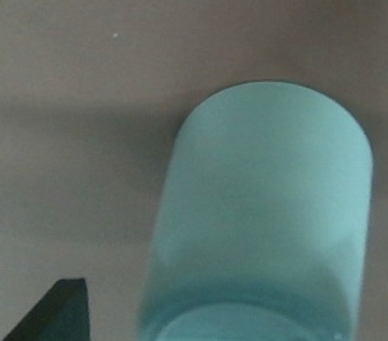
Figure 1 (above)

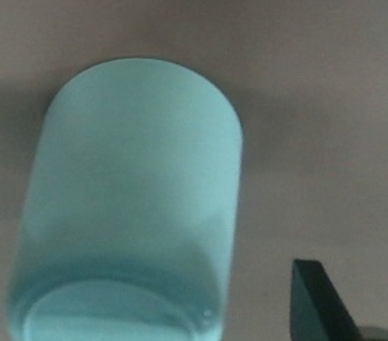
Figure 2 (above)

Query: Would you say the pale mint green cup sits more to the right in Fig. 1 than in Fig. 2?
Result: yes
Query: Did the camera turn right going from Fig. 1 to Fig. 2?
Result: yes
